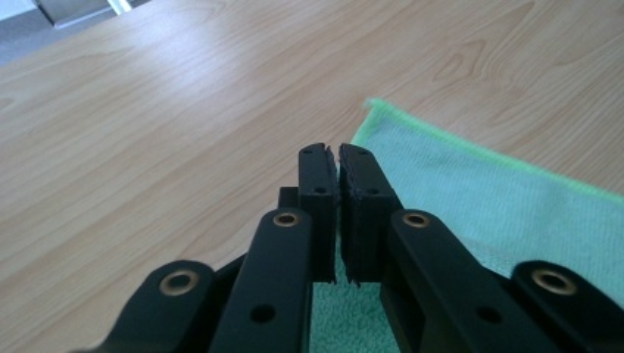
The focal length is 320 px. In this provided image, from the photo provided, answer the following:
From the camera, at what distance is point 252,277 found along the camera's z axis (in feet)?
0.195

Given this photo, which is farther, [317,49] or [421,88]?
[317,49]

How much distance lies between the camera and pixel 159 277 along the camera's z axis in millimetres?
61

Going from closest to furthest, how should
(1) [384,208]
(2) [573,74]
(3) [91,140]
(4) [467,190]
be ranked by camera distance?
(1) [384,208] < (4) [467,190] < (3) [91,140] < (2) [573,74]

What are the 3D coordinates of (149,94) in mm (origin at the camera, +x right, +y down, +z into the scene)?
(-110, -55, 215)

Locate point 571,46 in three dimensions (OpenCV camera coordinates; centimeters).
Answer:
(19.1, -9.6, 23.4)

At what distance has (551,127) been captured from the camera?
197 mm

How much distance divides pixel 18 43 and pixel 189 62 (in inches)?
56.81

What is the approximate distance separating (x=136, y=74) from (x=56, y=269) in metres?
0.138

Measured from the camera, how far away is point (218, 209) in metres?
0.171

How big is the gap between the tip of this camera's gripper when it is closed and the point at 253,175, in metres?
0.082

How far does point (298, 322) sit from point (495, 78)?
23.0 centimetres

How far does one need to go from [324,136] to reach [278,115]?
0.033 meters

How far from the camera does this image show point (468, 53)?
23.1 cm

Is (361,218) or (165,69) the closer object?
(361,218)

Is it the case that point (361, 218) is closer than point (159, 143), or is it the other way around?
point (361, 218)

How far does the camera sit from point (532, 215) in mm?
167

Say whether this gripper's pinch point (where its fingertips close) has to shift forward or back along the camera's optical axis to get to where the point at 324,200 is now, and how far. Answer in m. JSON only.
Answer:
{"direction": "back", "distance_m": 0.028}

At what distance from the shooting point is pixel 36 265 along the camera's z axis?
6.20 inches

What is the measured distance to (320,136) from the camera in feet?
0.640

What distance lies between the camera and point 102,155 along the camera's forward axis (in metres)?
0.190

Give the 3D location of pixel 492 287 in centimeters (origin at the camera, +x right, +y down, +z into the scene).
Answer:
(3.2, 2.0, 5.7)

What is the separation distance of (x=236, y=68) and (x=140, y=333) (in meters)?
0.206

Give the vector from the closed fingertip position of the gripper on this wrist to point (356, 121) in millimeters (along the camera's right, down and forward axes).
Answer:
(18, -37, 89)

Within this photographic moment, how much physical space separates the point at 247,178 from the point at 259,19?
146 millimetres

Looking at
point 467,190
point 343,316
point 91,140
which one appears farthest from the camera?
point 91,140

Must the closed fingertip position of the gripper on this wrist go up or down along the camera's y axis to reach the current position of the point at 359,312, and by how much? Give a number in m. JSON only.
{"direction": "down", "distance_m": 0.054}
